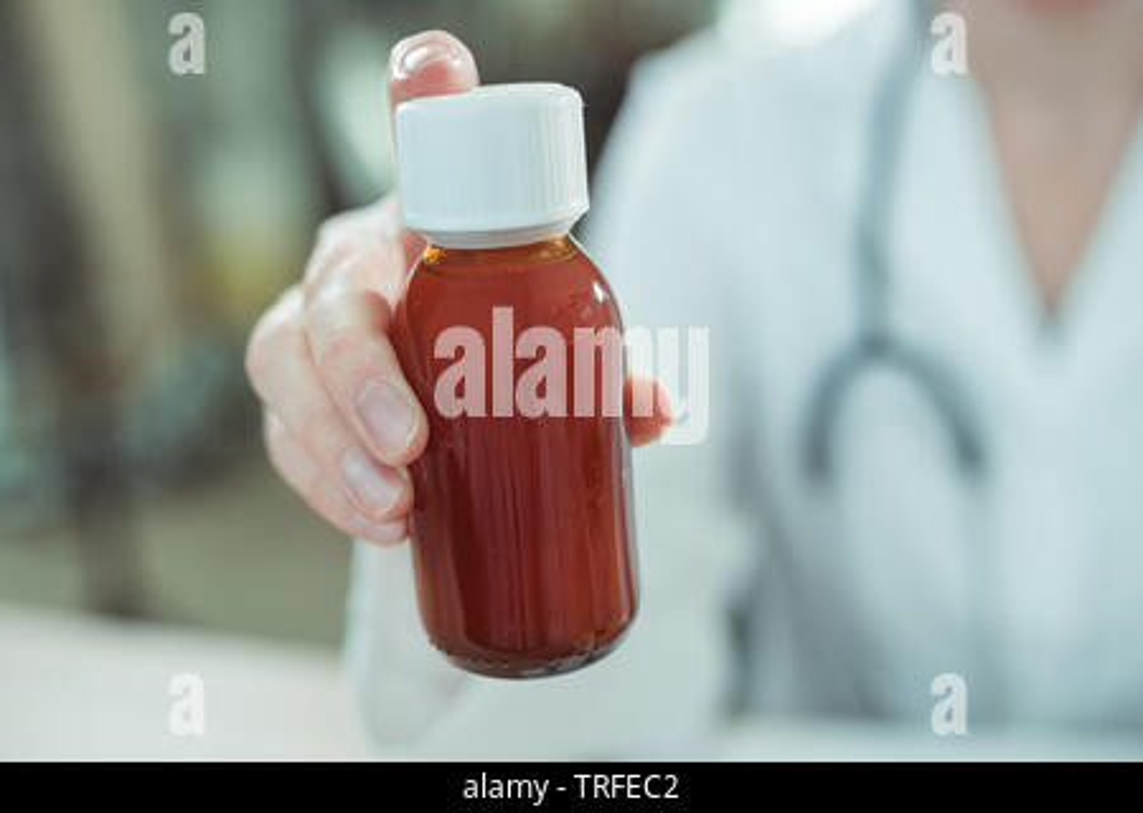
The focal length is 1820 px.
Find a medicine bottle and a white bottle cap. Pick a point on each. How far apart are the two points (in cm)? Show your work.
Medicine bottle: at (514, 389), depth ≈ 35.2 cm
White bottle cap: at (494, 166), depth ≈ 34.5 cm
Gap in the image plane ≈ 4.3 cm
Depth gap = 35.2 - 34.5 = 0.7 cm
Straight-line distance = √(gap in the image plane² + depth gap²) = √(4.3² + 0.7²) = 4.4 cm
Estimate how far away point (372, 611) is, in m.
0.506
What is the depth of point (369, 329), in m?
0.379
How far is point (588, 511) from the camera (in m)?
0.363
